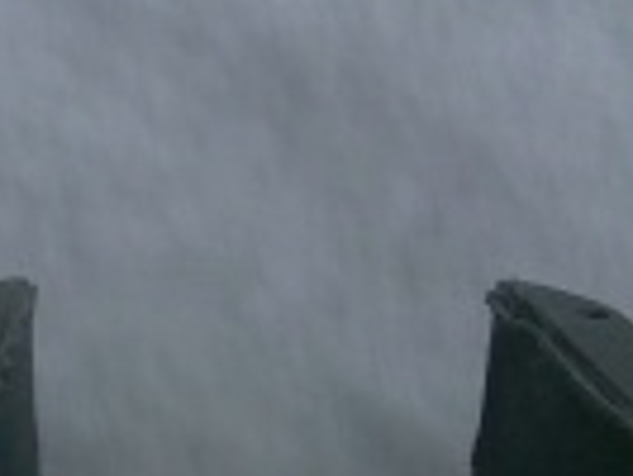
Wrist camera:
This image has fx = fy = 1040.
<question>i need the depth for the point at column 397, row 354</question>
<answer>About 0.105 m.</answer>
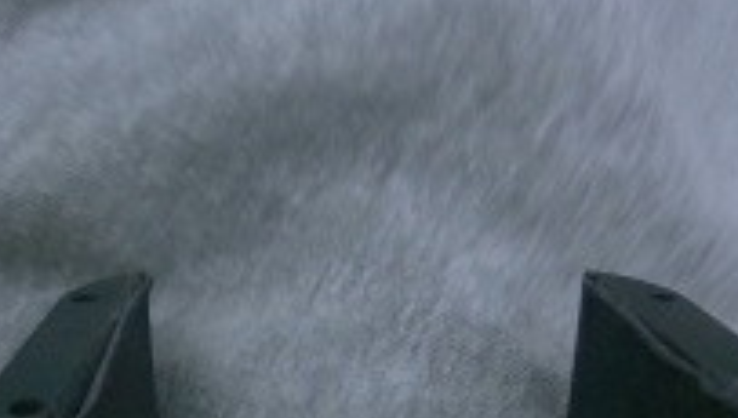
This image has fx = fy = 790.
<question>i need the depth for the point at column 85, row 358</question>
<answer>About 0.073 m.</answer>
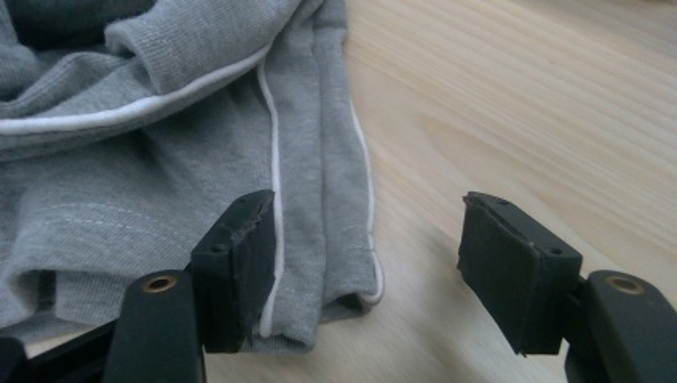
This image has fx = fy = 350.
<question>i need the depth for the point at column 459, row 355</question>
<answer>About 0.101 m.</answer>
